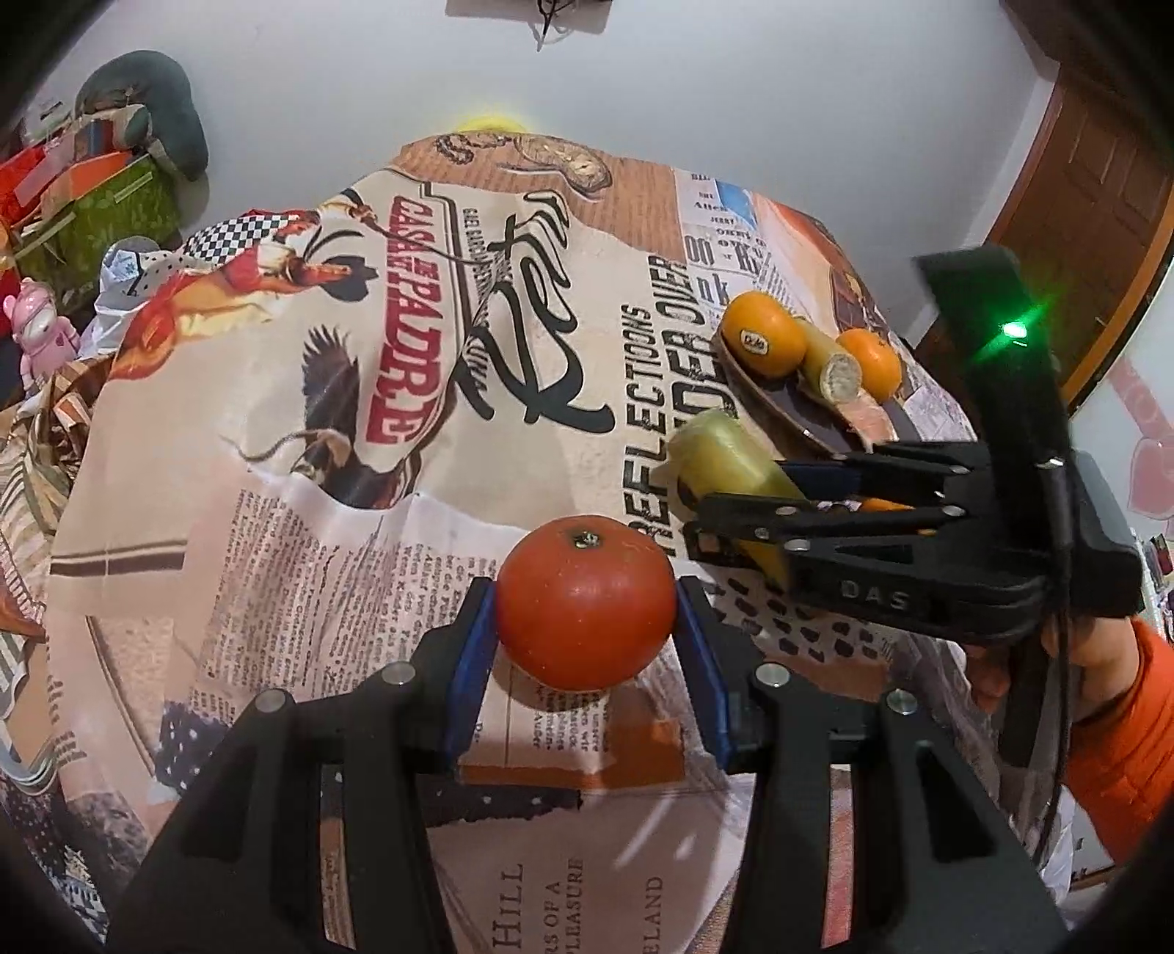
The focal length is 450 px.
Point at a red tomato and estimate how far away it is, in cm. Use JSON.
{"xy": [585, 588], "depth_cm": 10.1}
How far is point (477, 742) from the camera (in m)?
0.126
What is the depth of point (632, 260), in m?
0.382
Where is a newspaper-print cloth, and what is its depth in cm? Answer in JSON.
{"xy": [467, 352], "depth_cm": 21.1}
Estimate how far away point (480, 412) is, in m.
0.201
